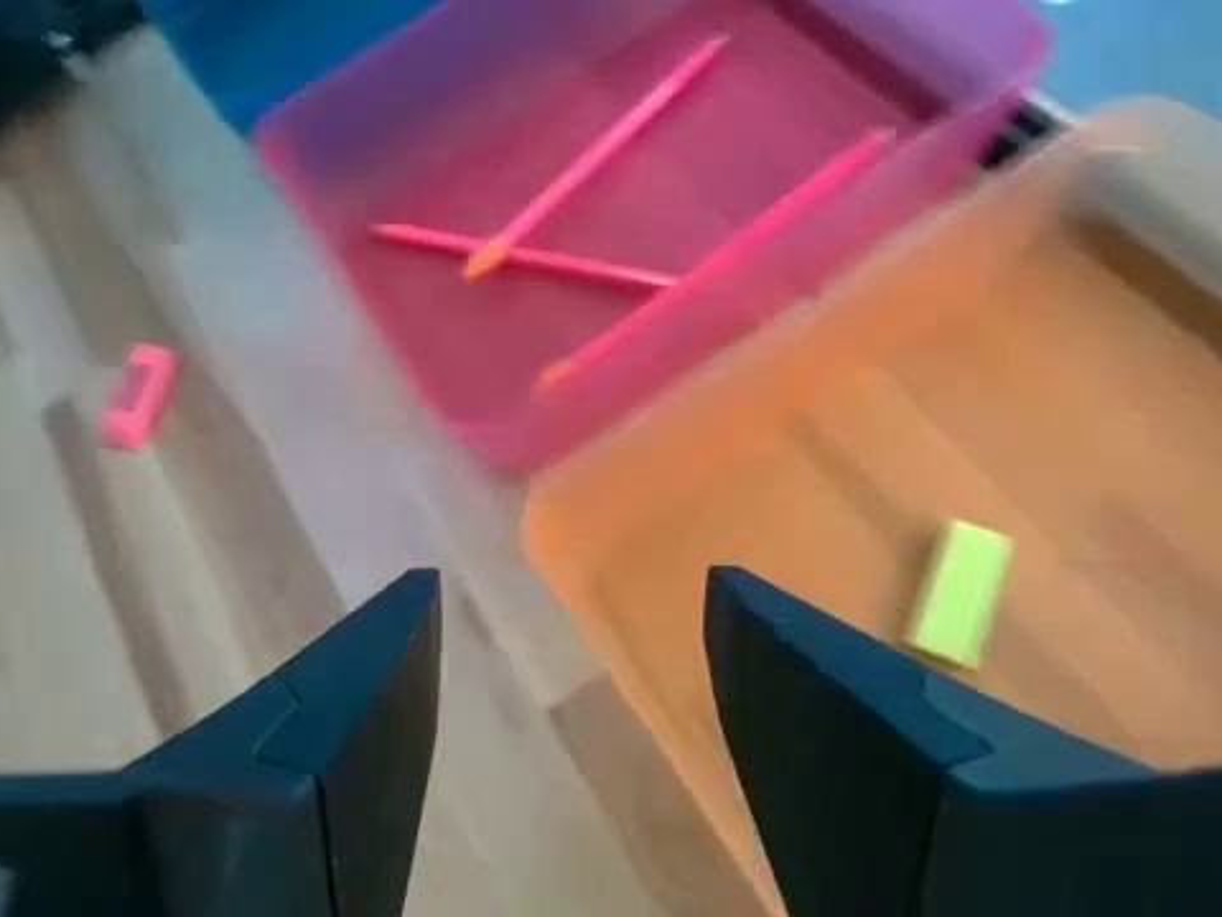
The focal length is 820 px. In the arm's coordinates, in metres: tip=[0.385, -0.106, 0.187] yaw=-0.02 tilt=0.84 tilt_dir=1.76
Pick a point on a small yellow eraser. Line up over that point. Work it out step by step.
Small yellow eraser: pixel (950, 627)
Spot straight below the gripper: (662, 759)
Gap right in the picture ≈ 0.097 m
Gap up in the picture ≈ 0.038 m
Picture right, in the arm's axes = (cos(yaw), sin(yaw)) = (cos(-0.02), sin(-0.02)) = (1.000, -0.020)
Picture up, in the arm's axes = (-sin(yaw), cos(yaw)) = (0.020, 1.000)
Move = gap right * picture right + gap up * picture up = 0.097 * (1.000, -0.020) + 0.038 * (0.020, 1.000) = (0.098, 0.036) m
Target = tip + move = (0.385, -0.106) + (0.098, 0.036) = (0.483, -0.070) m
Distance to move = sqrt(0.098^2 + 0.036^2) = 0.104 m
Lined up to begin with (within 0.02 m)? 0.104 >= 0.02, so no
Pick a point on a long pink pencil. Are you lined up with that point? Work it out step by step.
Long pink pencil: pixel (604, 149)
Spot straight below the gripper: (662, 759)
Gap right in the picture ≈ -0.005 m
Gap up in the picture ≈ 0.268 m
Picture right, in the arm's axes = (cos(yaw), sin(yaw)) = (cos(-0.02), sin(-0.02)) = (1.000, -0.020)
Picture up, in the arm's axes = (-sin(yaw), cos(yaw)) = (0.020, 1.000)
Move = gap right * picture right + gap up * picture up = -0.005 * (1.000, -0.020) + 0.268 * (0.020, 1.000) = (0.000, 0.268) m
Target = tip + move = (0.385, -0.106) + (0.000, 0.268) = (0.385, 0.162) m
Distance to move = sqrt(0.000^2 + 0.268^2) = 0.268 m
Lined up (within 0.02 m)? 0.268 >= 0.02, so no
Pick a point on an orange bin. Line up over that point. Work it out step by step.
Orange bin: pixel (1034, 380)
Spot straight below the gripper: (662, 759)
Gap right in the picture ≈ 0.146 m
Gap up in the picture ≈ 0.129 m
Picture right, in the arm's axes = (cos(yaw), sin(yaw)) = (cos(-0.02), sin(-0.02)) = (1.000, -0.020)
Picture up, in the arm's axes = (-sin(yaw), cos(yaw)) = (0.020, 1.000)
Move = gap right * picture right + gap up * picture up = 0.146 * (1.000, -0.020) + 0.129 * (0.020, 1.000) = (0.149, 0.126) m
Target = tip + move = (0.385, -0.106) + (0.149, 0.126) = (0.534, 0.020) m
Distance to move = sqrt(0.149^2 + 0.126^2) = 0.195 m
Lined up to begin with (within 0.02 m)? 0.195 >= 0.02, so no
